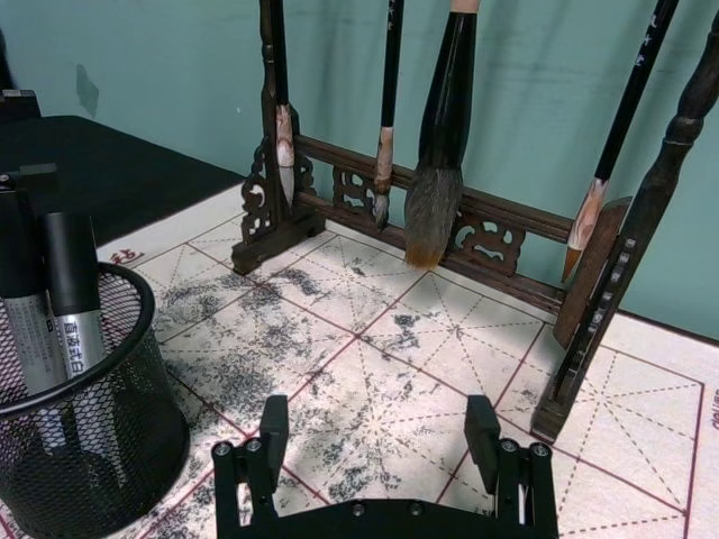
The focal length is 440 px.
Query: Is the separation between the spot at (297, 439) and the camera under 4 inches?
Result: no
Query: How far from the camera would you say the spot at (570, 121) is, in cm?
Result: about 30.6 centimetres
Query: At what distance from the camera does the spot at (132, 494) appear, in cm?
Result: about 19.7 centimetres
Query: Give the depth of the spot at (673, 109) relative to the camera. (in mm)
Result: about 271 millimetres
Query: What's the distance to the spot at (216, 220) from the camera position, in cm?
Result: about 43.0 centimetres
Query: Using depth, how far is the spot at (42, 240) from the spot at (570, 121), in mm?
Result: about 320 millimetres
